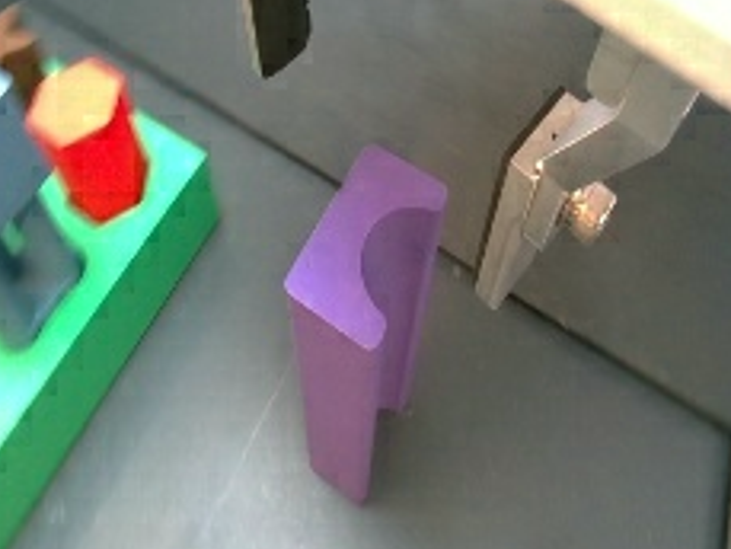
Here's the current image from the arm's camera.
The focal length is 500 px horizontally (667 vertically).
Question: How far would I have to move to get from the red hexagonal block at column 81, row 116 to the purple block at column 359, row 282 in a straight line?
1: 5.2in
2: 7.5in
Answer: 2

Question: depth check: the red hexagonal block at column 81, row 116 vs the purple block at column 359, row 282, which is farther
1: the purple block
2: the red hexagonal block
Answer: 2

